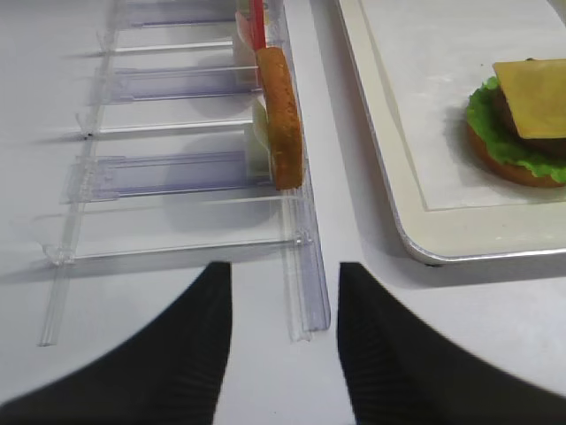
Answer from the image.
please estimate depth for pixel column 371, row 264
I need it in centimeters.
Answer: I'd say 30.4 cm.
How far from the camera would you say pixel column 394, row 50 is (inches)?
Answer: I'd say 16.9 in.
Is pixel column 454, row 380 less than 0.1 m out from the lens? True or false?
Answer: True
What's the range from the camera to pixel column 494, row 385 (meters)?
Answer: Its depth is about 0.063 m.
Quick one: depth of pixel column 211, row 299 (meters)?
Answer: Approximately 0.093 m.
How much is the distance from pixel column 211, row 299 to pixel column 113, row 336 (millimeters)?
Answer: It's about 218 mm.
